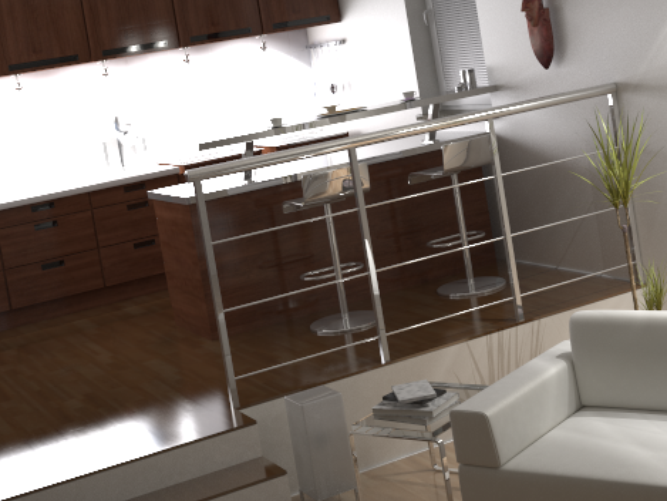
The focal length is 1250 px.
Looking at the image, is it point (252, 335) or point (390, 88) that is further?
point (390, 88)

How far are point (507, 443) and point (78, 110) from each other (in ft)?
16.7

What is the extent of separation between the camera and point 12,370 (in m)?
6.90

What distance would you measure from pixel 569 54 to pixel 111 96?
3.61m

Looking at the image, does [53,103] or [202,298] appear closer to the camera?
[202,298]

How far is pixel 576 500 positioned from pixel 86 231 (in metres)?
4.64

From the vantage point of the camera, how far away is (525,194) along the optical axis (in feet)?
23.8

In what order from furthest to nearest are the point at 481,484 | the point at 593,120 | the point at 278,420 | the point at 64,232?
the point at 64,232, the point at 593,120, the point at 278,420, the point at 481,484

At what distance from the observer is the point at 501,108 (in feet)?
19.6

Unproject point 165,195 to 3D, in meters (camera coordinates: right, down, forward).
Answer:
(-0.93, -0.31, 6.95)

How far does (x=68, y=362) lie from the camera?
6.88m

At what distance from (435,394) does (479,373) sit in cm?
101

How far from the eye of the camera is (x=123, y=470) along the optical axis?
505 cm

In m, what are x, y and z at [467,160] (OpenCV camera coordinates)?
(0.72, -0.49, 6.70)

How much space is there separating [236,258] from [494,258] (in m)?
1.66

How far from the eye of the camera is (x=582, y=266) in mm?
6915

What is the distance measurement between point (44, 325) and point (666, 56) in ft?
13.9

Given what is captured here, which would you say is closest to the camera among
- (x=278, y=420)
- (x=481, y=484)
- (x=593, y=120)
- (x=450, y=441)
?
(x=481, y=484)

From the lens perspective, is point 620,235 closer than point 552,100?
No

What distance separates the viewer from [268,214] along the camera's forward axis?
271 inches

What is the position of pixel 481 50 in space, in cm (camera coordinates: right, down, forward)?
(91, -123, 755)

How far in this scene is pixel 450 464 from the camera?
5708 millimetres

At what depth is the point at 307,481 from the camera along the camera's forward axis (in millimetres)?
5418
